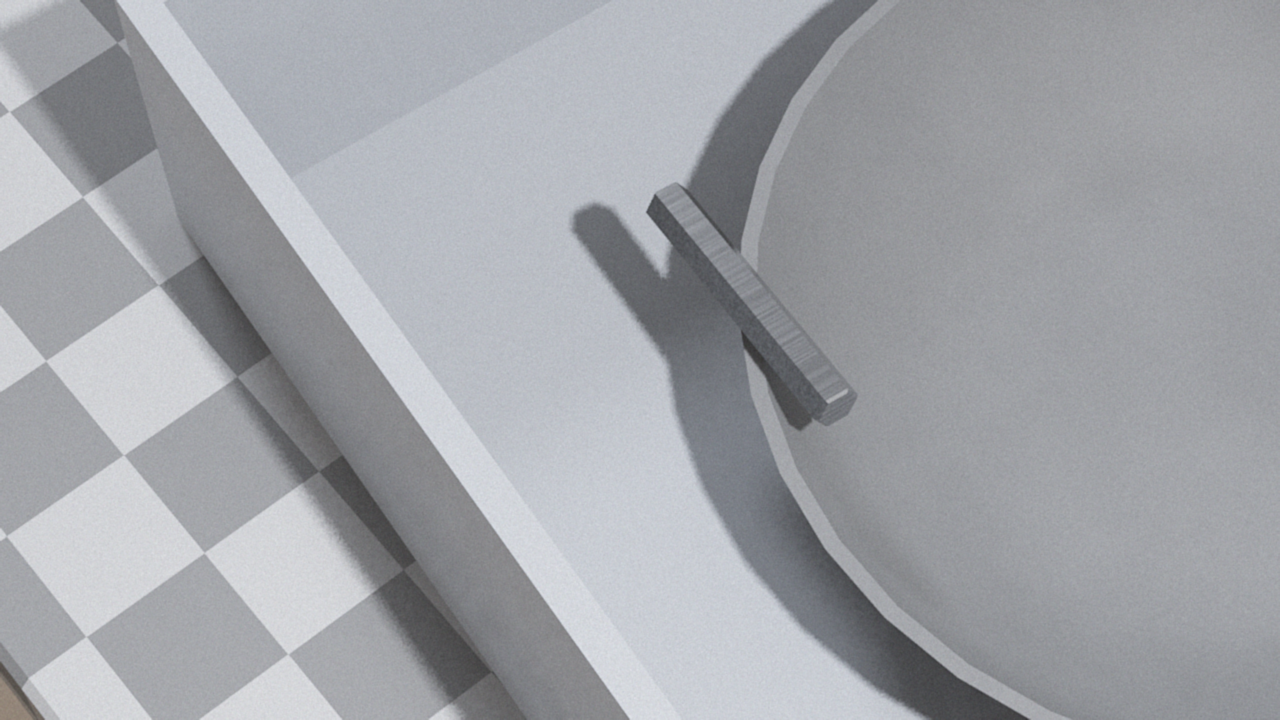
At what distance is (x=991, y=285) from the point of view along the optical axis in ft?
1.803

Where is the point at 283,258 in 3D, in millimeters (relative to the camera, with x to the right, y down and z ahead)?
(-61, -17, 490)

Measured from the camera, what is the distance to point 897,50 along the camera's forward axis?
54.2cm

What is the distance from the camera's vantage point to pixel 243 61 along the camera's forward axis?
1.734ft

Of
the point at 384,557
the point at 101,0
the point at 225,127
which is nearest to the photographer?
the point at 225,127

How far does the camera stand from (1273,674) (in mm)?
505

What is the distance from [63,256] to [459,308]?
8.0 cm

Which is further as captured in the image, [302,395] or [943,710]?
[302,395]

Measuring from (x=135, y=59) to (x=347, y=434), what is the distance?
7.8 centimetres

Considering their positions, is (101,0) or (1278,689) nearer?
(1278,689)

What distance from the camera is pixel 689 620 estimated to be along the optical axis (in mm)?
521

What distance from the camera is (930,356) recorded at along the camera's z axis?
539 millimetres

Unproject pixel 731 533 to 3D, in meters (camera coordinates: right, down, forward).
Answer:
(0.017, 0.032, 0.530)

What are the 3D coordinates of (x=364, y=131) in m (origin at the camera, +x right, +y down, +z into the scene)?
(-0.055, -0.046, 0.571)

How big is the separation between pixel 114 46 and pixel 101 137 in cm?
2.2

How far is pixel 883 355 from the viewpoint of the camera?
0.533 metres

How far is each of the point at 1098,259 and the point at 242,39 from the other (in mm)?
169

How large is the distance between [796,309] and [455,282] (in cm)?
7.4

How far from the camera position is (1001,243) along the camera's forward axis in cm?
55.3

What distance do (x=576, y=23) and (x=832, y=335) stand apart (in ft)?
0.328

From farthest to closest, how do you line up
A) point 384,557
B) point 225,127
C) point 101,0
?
1. point 101,0
2. point 384,557
3. point 225,127

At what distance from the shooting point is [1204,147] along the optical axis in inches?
22.10

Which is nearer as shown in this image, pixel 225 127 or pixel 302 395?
pixel 225 127
